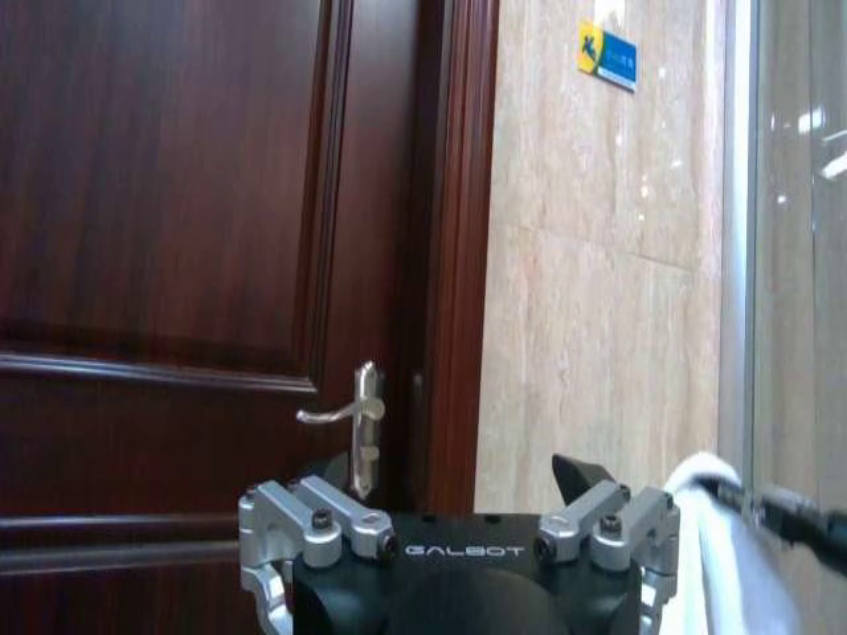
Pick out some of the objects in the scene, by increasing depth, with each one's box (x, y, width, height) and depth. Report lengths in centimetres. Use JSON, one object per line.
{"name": "dark wooden door", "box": [0, 0, 426, 632], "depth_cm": 55.6}
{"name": "blue and yellow sign", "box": [577, 21, 61, 70], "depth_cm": 69.1}

